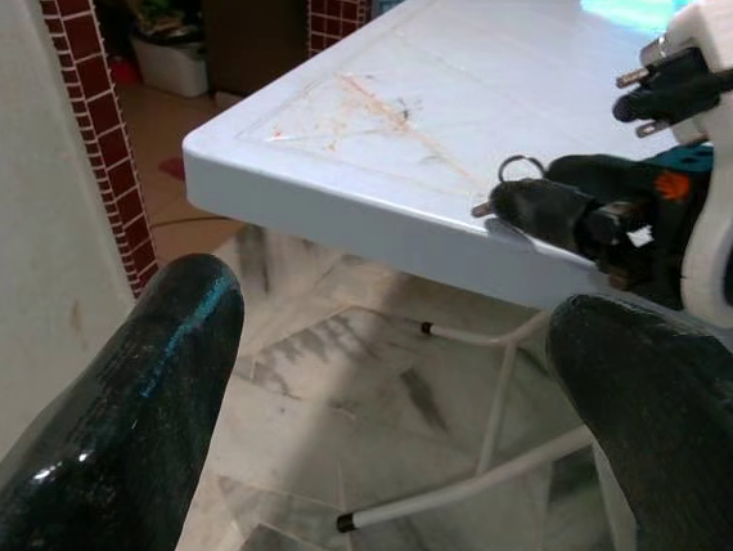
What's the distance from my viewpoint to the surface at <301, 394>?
1.020 m
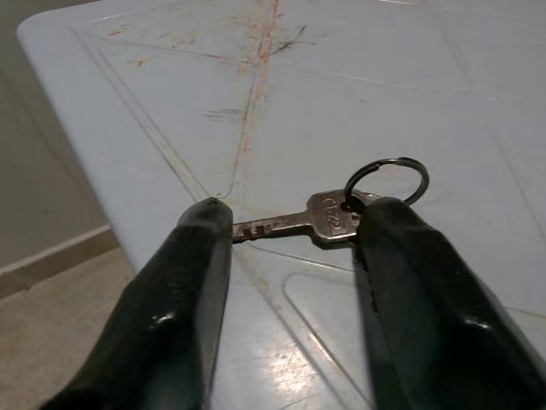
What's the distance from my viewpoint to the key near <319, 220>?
0.110 m
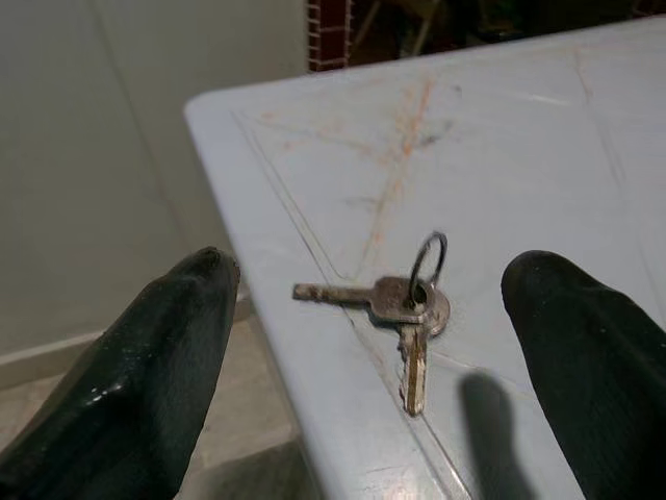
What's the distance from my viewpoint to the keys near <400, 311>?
0.144 m
